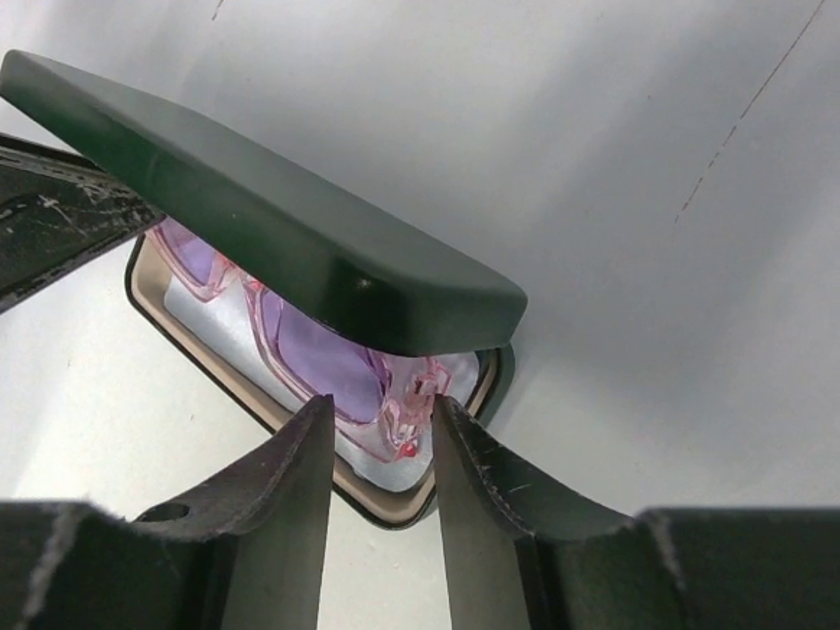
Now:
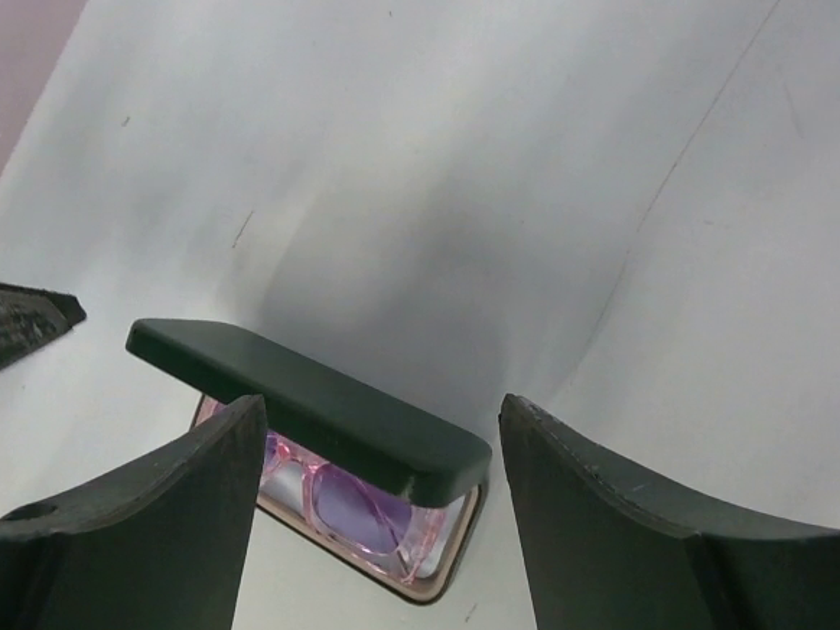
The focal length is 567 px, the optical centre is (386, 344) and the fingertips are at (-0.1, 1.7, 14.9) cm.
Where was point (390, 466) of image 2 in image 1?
[317, 259]
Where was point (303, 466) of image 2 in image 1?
[244, 287]
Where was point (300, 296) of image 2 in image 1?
[287, 74]
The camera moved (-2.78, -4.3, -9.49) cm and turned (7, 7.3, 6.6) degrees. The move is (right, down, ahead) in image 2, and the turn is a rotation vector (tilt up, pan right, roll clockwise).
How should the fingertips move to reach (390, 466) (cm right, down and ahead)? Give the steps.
Match in image 1: (317, 259)
Lens distortion: small
Corrected for the turn = (317, 259) rotated by (-7, -7.3, -6.6) degrees = (238, 340)
Parallax in x = 238 - 390 = -152 px
Pixels from centre = 238 - 386 = -148 px
Depth = (focal length × move right - pixels from centre × move ahead) / parallax = (567 × (-2.78) - (-148) × (-9.49)) / (-152) = (-1576.26 - 1404.52) / (-152) = -2980.78 / (-152) = 19.6 cm
Right of the camera = (x - centre x) × depth / focal length = (390 - 386) × 19.6 / 567 = 0.1 cm
Down from the camera = (y - centre y) × depth / focal length = (466 - 344) × 19.6 / 567 = 4.2 cm
Offset = (right, down, depth) - fingertips = (0.1, 4.2, 19.6) - (-0.1, 1.7, 14.9) = (0.2, 2.5, 4.7) cm
If I closed now, would that point be between the fingertips? no
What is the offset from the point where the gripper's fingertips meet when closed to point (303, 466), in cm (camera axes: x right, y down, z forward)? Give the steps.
Match in image 1: (244, 287)
Lens distortion: small
Corrected for the turn = (244, 287) rotated by (-7, -7.3, -6.6) degrees = (163, 377)
Parallax in x = 163 - 303 = -140 px
Pixels from centre = 163 - 386 = -223 px
Depth = (focal length × move right - pixels from centre × move ahead) / parallax = (567 × (-2.78) - (-223) × (-9.49)) / (-140) = (-1576.26 - 2116.27) / (-140) = -3692.53 / (-140) = 26.4 cm
Right of the camera = (x - centre x) × depth / focal length = (303 - 386) × 26.4 / 567 = -3.9 cm
Down from the camera = (y - centre y) × depth / focal length = (466 - 344) × 26.4 / 567 = 5.7 cm
Offset = (right, down, depth) - fingertips = (-3.9, 5.7, 26.4) - (-0.1, 1.7, 14.9) = (-3.8, 4.0, 11.5) cm
If I closed now, would that point be between the fingertips? no
